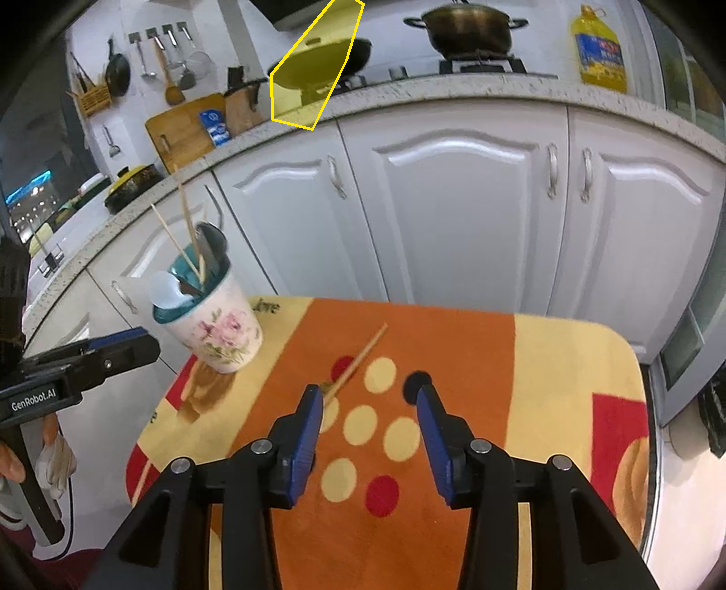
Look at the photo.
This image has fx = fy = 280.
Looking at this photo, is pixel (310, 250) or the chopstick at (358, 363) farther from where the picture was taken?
pixel (310, 250)
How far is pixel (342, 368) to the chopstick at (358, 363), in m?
0.018
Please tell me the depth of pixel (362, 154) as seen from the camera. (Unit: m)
0.504
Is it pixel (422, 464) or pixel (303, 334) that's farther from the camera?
pixel (303, 334)
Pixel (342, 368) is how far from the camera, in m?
0.291
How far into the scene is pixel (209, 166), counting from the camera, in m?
0.623
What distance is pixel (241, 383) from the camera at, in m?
0.313
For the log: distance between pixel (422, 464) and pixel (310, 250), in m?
0.690
